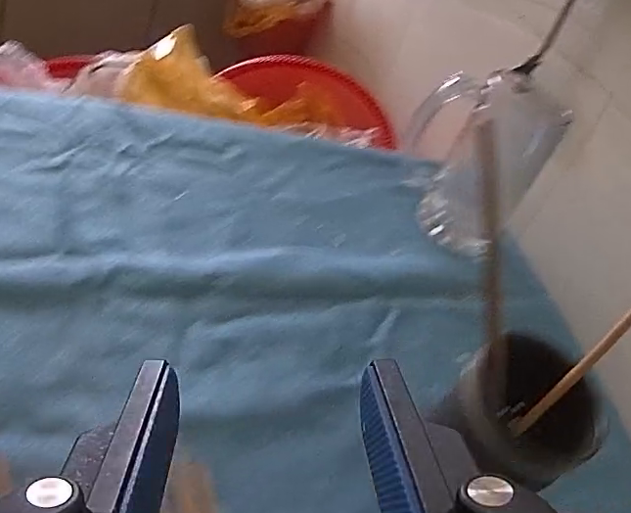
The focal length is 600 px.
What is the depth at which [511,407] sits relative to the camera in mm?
310

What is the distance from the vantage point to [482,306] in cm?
48.2

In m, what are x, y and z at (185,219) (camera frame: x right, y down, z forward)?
(-0.092, -0.026, 0.420)

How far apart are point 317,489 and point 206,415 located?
0.072 metres

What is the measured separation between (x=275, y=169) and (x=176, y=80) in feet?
1.106

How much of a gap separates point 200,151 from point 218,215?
7.8 cm

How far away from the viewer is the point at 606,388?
1.943ft

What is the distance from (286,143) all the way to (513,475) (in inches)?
14.69

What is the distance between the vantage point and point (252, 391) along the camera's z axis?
338 millimetres

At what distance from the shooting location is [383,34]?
1032 millimetres

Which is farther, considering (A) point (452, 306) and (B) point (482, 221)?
(B) point (482, 221)

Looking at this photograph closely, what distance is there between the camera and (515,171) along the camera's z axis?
487 mm

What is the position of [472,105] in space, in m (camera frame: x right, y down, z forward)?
(0.132, -0.124, 0.480)

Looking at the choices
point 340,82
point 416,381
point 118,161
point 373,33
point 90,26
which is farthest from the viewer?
point 90,26

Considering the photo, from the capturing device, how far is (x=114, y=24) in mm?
1296

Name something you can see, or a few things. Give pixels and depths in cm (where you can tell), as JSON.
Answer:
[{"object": "blue cloth", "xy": [3, 255], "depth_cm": 33.1}, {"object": "dark round holder cup", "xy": [535, 416], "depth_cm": 30.0}, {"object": "clear glass mug", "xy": [524, 132]}]

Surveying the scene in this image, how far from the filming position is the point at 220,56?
1.433 metres

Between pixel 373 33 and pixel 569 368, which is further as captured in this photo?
pixel 373 33
